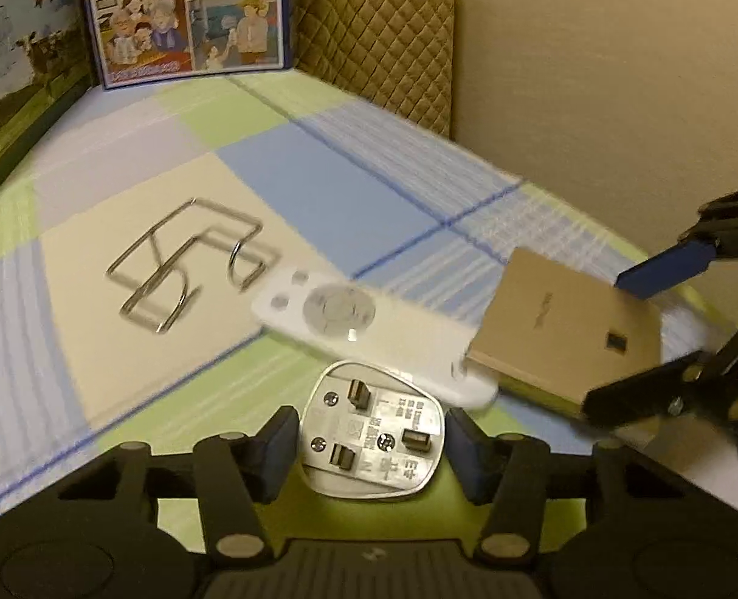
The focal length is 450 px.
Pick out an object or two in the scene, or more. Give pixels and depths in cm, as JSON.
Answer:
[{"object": "white three-pin plug", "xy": [374, 435], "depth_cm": 14.9}, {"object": "panel", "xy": [562, 326], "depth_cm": 18.8}, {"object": "remote", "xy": [360, 321], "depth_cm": 19.9}]

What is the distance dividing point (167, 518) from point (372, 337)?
0.370ft

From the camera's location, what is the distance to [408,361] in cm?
18.6

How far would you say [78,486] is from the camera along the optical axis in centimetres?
7.0

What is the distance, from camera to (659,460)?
165 mm

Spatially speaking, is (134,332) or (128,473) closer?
(128,473)

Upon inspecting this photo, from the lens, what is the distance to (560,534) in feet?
0.463

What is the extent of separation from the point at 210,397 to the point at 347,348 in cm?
6.3

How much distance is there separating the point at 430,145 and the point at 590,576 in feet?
1.079

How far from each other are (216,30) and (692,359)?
487 millimetres

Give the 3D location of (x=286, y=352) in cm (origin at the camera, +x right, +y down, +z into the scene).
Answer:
(-3.7, 2.4, 20.2)

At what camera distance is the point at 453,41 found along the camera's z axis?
2.567 feet

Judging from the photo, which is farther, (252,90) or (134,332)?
(252,90)

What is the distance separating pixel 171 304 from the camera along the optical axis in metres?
0.218

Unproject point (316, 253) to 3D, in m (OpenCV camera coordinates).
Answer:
(-0.029, -0.026, 0.247)

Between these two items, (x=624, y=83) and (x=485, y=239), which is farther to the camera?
(x=624, y=83)

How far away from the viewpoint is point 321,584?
5.2cm

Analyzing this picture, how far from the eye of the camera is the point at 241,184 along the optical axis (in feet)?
0.954
